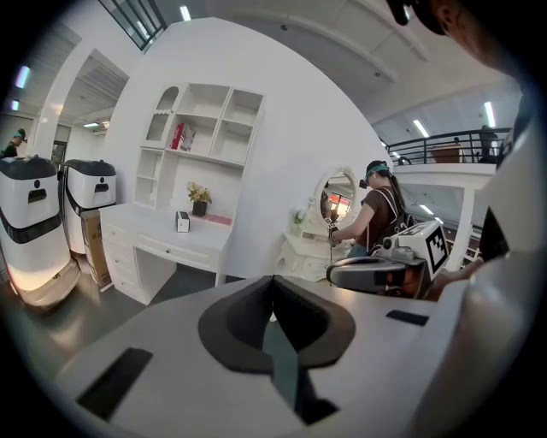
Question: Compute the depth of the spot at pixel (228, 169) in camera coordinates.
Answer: It's about 115.5 centimetres away.

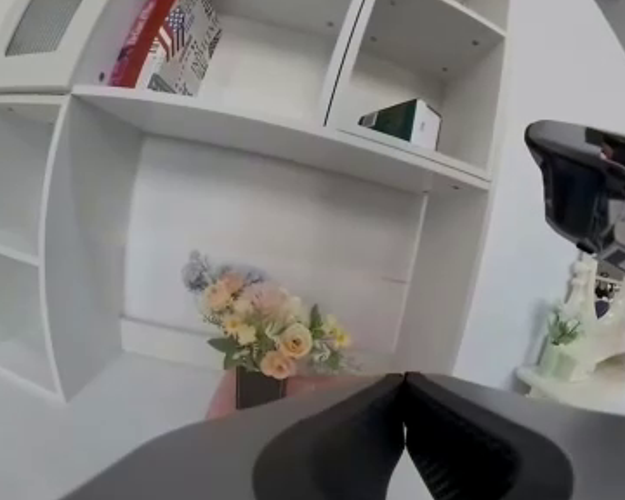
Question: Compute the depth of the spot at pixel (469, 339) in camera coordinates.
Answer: It's about 67.6 centimetres away.

